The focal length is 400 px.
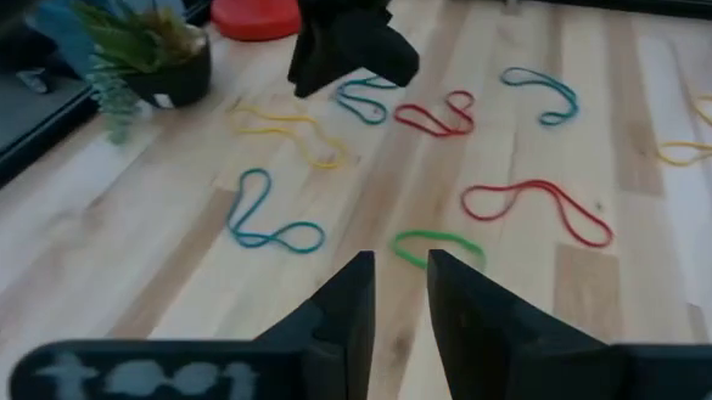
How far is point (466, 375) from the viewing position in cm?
7.6

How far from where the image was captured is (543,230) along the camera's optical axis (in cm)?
31.7

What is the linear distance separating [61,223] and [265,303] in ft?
0.678

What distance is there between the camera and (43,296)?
0.991 feet

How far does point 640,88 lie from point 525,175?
21.7 centimetres

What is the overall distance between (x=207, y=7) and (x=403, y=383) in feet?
1.918

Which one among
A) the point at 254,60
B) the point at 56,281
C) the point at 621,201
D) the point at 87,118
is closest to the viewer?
the point at 56,281

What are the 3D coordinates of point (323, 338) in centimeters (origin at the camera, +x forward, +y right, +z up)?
(6.1, -0.5, -2.1)

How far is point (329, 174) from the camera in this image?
1.218ft

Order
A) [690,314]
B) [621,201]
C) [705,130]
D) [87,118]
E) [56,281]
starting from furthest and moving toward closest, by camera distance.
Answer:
[87,118], [705,130], [621,201], [56,281], [690,314]

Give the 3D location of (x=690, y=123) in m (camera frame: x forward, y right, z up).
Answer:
(0.395, 0.349, 0.080)

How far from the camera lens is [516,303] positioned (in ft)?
0.237

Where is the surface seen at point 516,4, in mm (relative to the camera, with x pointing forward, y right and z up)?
(587, 244, 298)

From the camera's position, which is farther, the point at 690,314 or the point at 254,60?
the point at 254,60

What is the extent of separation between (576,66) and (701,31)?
0.216 m

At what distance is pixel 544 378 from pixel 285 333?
3.8 cm

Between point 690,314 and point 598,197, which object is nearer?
point 690,314

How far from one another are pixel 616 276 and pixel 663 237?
0.206 feet

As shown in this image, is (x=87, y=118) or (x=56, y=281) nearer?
(x=56, y=281)

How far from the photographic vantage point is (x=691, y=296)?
27.3 centimetres

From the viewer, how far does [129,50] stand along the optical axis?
375 mm

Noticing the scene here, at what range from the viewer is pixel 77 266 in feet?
1.043

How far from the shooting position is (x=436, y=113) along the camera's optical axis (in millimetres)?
423
